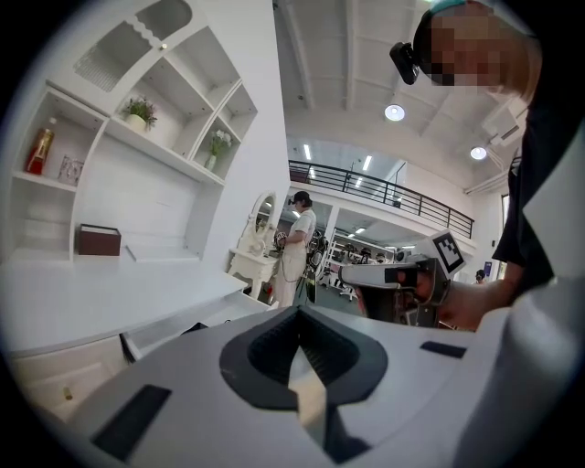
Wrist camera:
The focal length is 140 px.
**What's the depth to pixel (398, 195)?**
3.68 meters.

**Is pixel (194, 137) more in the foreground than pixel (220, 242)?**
Yes.

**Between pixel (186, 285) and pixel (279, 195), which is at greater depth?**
Pixel (279, 195).

